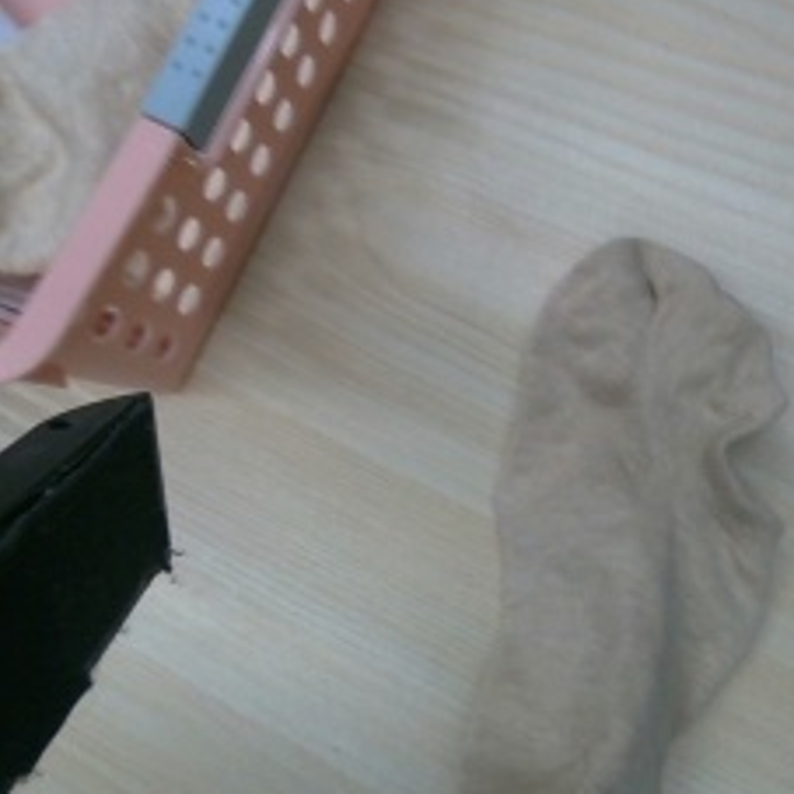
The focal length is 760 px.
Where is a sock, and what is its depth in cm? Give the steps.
Position in the image: (638, 515)
Opposite edges: (495, 509), (777, 542)
Apparent size = √((777 - 495)² + (542 - 509)²) = 284 px
Real size ≈ 7.7 cm
Distance from the camera = focal length × real size / apparent size = 760 × 7.7 / 284 = 20.6 cm
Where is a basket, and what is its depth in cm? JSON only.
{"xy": [162, 232], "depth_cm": 18.6}
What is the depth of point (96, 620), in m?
0.076
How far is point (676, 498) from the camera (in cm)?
21.0
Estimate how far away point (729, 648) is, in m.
0.201
